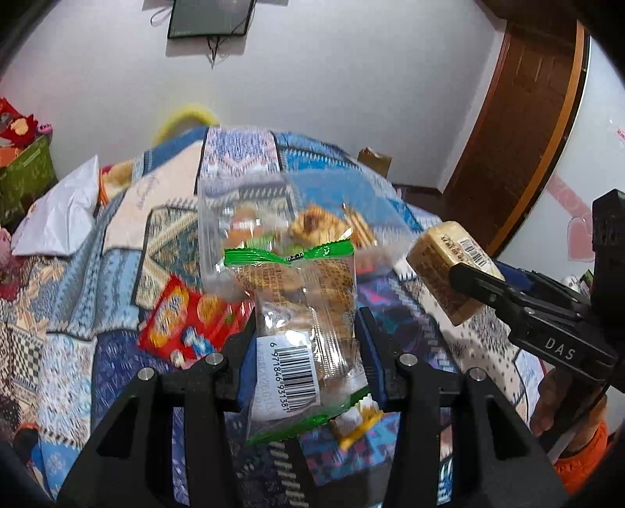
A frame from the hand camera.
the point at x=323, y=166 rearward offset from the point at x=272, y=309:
0.428 m
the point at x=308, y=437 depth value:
0.159 m
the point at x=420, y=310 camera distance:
0.284 m
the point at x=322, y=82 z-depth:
1.114 m
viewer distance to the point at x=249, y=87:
1.023 m
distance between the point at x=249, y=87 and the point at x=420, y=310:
1.291 m
